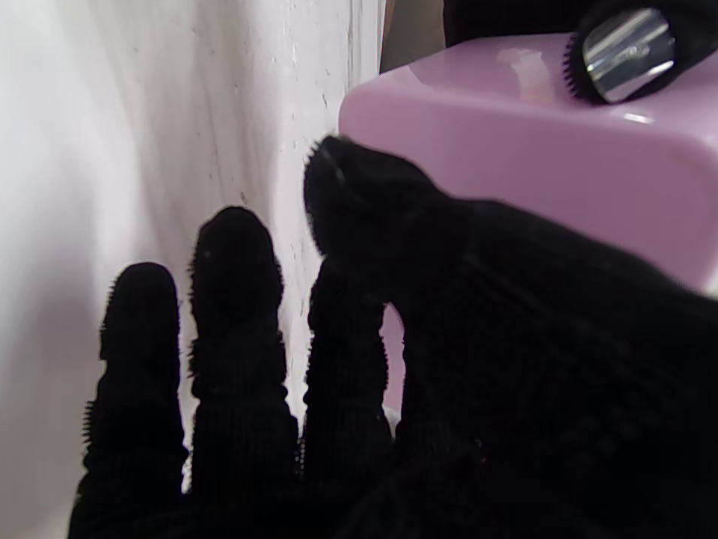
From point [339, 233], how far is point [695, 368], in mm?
46 millimeters.
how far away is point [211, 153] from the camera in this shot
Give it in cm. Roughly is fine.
19 centimeters.
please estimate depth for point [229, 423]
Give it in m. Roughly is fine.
0.09 meters.
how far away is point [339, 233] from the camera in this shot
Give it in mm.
67 millimeters.
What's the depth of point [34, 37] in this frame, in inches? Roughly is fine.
4 inches.
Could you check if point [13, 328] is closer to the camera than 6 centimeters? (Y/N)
N.
